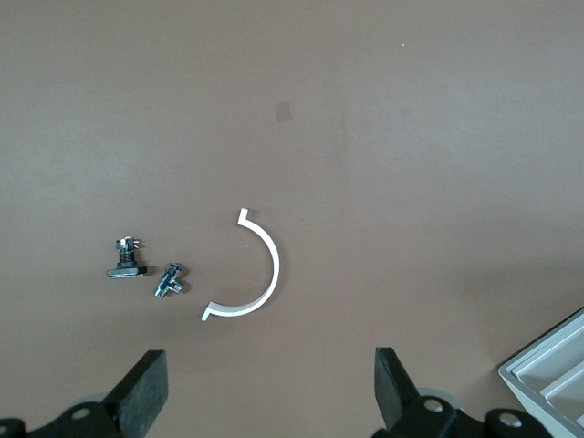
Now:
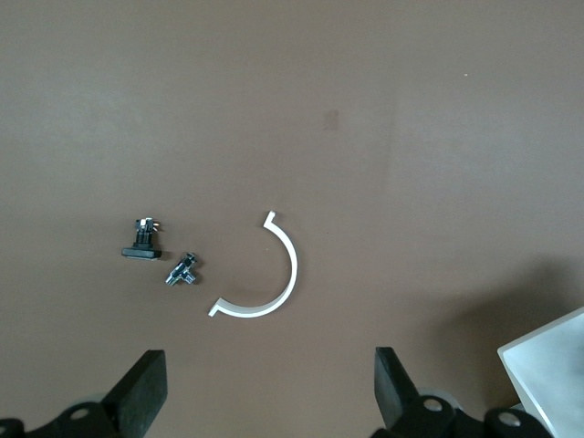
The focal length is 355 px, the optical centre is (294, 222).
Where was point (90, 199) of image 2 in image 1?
[69, 229]
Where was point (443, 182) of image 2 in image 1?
[402, 151]
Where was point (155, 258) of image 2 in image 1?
[141, 274]
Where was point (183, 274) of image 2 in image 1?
[171, 284]
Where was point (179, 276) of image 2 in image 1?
[167, 287]
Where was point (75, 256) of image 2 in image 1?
[64, 287]
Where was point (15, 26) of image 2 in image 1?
out of view
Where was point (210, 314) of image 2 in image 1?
[203, 318]
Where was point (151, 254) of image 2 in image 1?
[136, 270]
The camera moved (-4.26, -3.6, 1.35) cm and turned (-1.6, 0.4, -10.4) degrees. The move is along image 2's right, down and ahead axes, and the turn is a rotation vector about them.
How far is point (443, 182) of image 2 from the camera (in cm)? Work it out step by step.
Match in image 1: (402, 151)
Lens distortion: small
Without the rotation = (402, 151) rotated by (1.6, -0.4, 10.4) degrees = (412, 161)
Disparity in x = 412 − 443 = -31 px
Pixels from centre = 412 − 294 = 118 px
Depth = (focal length × move right − pixels from centre × move ahead) ÷ disparity = (355 × (-4.26) − 118 × 1.35) ÷ (-31) = (-1512.3 − 159.3) ÷ (-31) = -1671.6 ÷ (-31) = 53.9 cm
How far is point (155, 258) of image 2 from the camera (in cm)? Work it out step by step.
Match in image 1: (141, 274)
Lens distortion: small
Without the rotation = (141, 274) rotated by (1.6, -0.4, 10.4) degrees = (132, 235)
Disparity in x = 132 − 155 = -23 px
Pixels from centre = 132 − 294 = -162 px
Depth = (focal length × move right − pixels from centre × move ahead) ÷ disparity = (355 × (-4.26) − (-162) × 1.35) ÷ (-23) = (-1512.3 − (-218.7)) ÷ (-23) = -1293.6 ÷ (-23) = 56.2 cm
